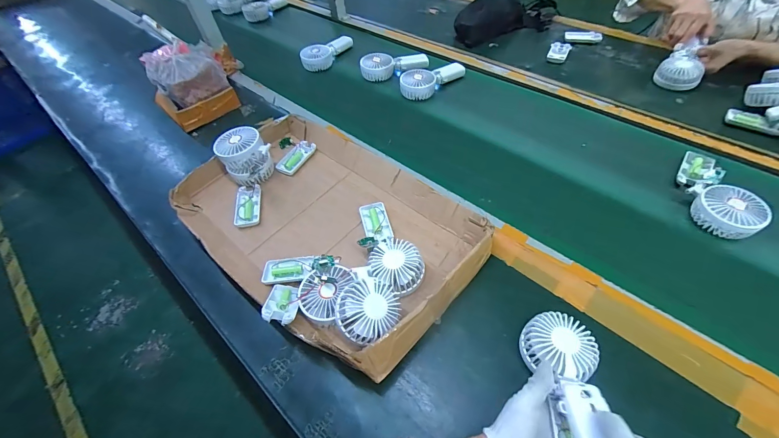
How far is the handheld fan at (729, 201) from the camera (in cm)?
56.6
